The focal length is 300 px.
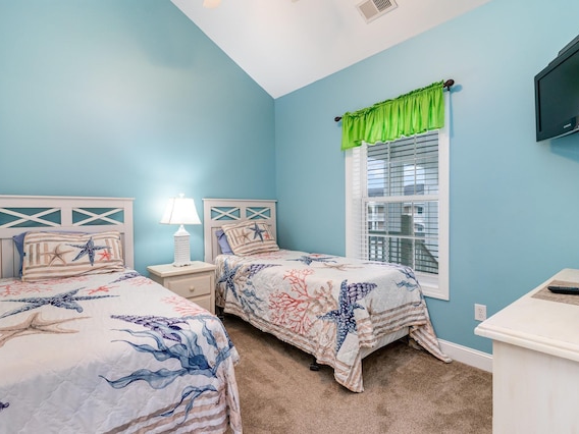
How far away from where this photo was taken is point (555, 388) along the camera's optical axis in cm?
77

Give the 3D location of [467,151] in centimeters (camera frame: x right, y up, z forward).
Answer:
(130, 48, 224)

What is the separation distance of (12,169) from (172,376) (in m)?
2.25

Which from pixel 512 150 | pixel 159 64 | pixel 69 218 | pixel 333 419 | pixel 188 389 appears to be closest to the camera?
pixel 188 389

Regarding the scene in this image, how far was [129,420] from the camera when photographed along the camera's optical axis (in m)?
1.04

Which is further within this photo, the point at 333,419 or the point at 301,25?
the point at 301,25

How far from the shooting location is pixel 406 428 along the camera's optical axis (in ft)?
5.11

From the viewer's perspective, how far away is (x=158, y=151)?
297 cm

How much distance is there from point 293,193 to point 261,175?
18.5 inches

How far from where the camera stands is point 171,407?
1.13 m

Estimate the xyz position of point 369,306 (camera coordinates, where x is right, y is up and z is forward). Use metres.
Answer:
(0.52, -0.58, 1.97)

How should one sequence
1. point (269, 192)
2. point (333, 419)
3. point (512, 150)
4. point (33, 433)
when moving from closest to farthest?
point (33, 433) → point (333, 419) → point (512, 150) → point (269, 192)

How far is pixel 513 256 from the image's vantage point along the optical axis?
204 centimetres

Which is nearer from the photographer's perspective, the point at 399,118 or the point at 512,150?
the point at 512,150

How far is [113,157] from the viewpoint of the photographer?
2.72 m

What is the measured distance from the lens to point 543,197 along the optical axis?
1.92 meters

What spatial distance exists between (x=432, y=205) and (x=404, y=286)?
2.49 ft

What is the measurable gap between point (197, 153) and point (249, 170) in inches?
26.6

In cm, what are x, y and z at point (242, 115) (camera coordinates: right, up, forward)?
(-57, 121, 360)

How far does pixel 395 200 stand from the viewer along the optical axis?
9.04 feet

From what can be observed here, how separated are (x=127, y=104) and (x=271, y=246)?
1976mm

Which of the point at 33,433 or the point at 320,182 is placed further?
the point at 320,182

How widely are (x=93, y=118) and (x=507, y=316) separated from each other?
10.3ft
